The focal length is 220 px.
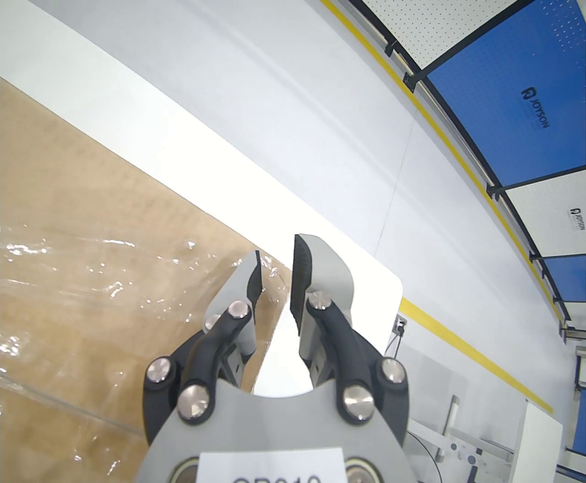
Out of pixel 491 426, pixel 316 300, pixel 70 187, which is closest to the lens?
pixel 316 300

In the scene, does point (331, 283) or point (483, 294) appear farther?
point (483, 294)

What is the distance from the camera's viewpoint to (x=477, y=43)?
51.47 inches

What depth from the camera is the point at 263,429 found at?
5.3cm

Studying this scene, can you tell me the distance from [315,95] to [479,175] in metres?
2.067

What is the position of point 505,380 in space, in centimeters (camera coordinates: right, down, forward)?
(199.2, 123.6, 187.2)

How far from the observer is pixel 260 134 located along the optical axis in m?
1.020

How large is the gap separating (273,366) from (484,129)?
2.537 metres

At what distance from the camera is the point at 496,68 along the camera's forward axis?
1.373m

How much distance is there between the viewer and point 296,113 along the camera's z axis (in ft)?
3.732

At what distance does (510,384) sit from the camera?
1922 millimetres

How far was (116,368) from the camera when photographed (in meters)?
0.114

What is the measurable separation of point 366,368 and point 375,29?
7.613 feet

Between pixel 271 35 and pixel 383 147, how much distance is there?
37.36 inches

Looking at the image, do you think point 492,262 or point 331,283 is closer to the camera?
point 331,283

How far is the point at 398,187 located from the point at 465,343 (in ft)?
4.282

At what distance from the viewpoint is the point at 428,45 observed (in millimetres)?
1465

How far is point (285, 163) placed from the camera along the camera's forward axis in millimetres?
1070

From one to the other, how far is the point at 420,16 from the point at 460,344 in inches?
93.35

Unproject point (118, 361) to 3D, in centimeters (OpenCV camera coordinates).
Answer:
(-9.1, 6.2, 11.5)

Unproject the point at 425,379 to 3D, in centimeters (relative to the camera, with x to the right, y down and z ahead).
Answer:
(85.5, 84.0, 134.8)

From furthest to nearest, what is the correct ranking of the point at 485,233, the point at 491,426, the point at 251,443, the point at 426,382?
the point at 485,233 → the point at 491,426 → the point at 426,382 → the point at 251,443
